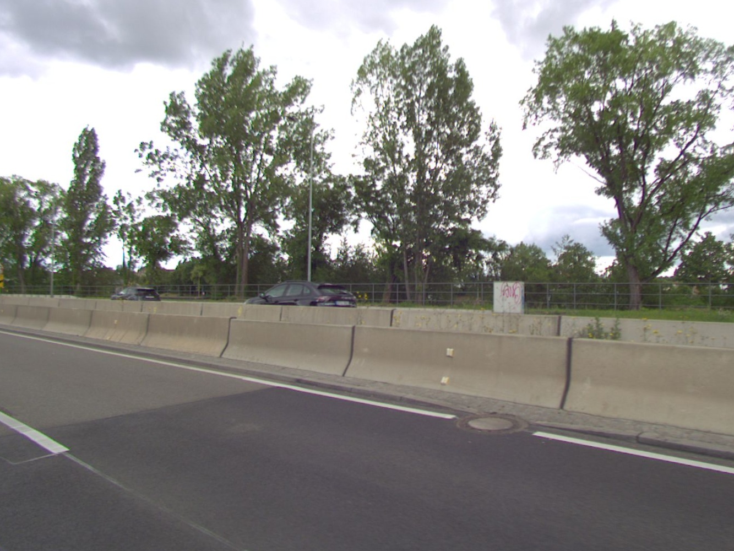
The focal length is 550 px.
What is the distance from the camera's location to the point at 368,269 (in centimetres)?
4382

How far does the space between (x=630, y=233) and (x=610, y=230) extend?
0.96m

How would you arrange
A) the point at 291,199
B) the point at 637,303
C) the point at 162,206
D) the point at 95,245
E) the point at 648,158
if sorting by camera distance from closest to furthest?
the point at 637,303
the point at 648,158
the point at 291,199
the point at 162,206
the point at 95,245

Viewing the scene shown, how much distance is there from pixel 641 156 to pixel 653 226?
135 inches

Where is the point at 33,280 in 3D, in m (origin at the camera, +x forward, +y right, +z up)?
(83.19, -46.97, -0.66)

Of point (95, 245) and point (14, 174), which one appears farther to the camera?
point (14, 174)

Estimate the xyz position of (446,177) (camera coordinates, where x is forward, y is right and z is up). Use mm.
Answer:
(39056, 5744, 6854)

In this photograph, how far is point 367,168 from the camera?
1376 inches

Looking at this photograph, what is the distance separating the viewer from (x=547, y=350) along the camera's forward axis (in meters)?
6.03

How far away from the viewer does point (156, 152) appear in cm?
4706

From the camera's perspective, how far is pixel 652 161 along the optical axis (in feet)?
94.7

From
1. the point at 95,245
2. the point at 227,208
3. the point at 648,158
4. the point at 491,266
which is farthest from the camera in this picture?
the point at 95,245

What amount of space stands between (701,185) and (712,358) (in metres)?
23.7

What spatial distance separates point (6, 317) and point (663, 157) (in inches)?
1279

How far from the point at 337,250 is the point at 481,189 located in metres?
16.4

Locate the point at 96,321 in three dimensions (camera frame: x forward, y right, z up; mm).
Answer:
(15392, -7111, -1191)

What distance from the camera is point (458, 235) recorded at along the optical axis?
3401cm

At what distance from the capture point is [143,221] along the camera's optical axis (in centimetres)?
5993

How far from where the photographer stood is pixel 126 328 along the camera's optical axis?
45.9ft

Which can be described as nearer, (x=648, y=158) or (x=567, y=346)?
(x=567, y=346)

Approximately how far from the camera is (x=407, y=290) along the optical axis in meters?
35.7

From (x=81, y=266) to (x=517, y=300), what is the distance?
61.9 m

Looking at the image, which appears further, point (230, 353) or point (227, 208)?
point (227, 208)
